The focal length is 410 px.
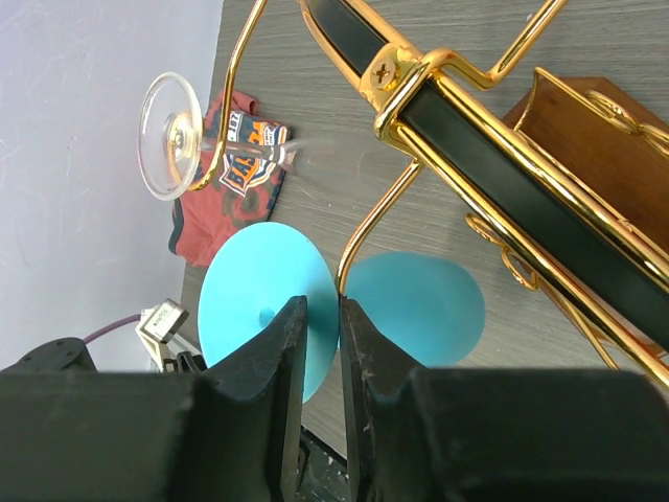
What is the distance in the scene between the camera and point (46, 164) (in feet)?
1.88

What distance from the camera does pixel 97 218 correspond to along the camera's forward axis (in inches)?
25.31

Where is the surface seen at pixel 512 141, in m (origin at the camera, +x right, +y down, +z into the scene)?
(0.040, -0.025, 0.089)

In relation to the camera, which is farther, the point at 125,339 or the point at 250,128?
the point at 125,339

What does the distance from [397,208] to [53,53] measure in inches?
19.72

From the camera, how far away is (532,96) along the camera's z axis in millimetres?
326

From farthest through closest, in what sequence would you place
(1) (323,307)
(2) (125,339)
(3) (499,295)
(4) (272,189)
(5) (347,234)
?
(2) (125,339) > (4) (272,189) > (5) (347,234) > (3) (499,295) > (1) (323,307)

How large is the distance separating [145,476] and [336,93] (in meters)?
0.50

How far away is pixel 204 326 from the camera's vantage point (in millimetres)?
175

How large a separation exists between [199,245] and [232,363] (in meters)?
0.56

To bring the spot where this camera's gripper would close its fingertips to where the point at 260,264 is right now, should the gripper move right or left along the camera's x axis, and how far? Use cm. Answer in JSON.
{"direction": "left", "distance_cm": 2.5}

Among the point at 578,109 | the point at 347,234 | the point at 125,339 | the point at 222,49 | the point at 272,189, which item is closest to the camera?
the point at 578,109

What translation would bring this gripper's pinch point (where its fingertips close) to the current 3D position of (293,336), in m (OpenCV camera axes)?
(-0.007, 0.002, -0.047)

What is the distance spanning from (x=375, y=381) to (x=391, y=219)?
1.235ft

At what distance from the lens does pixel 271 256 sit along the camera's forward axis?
16.2 centimetres

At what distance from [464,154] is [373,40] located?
0.142 ft

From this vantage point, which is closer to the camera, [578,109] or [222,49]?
[578,109]

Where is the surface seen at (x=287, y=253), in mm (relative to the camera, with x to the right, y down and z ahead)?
(-16, -1, 159)

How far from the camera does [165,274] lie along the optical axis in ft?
2.49

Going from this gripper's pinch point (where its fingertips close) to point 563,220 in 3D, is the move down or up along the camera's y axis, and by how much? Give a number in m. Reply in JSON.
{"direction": "up", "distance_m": 0.025}

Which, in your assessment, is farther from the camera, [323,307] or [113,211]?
[113,211]

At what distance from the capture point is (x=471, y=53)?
0.38 m

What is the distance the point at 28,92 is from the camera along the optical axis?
533 millimetres

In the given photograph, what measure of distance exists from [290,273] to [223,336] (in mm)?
42

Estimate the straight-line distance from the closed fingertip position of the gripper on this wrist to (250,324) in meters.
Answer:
0.04

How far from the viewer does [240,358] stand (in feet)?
0.29

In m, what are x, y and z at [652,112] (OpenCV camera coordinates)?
(0.233, -0.103, 0.292)
